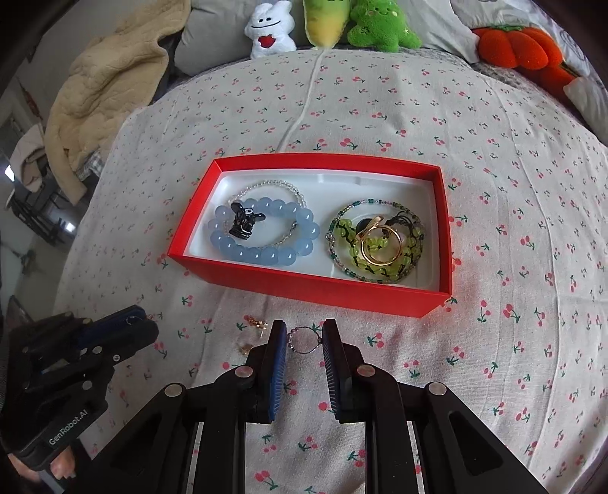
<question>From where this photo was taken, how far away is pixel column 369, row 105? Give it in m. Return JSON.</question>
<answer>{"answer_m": 0.235}</answer>
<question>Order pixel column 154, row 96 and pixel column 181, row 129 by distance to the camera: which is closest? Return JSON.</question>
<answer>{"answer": "pixel column 181, row 129"}</answer>
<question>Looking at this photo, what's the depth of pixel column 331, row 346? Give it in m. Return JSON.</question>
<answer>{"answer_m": 0.095}</answer>
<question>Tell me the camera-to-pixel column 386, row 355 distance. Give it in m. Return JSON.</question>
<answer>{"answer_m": 0.143}</answer>
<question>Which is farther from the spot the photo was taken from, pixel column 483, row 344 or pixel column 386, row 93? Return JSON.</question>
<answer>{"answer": "pixel column 386, row 93"}</answer>
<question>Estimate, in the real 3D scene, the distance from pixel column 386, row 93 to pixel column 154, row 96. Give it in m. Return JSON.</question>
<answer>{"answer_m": 0.702}</answer>
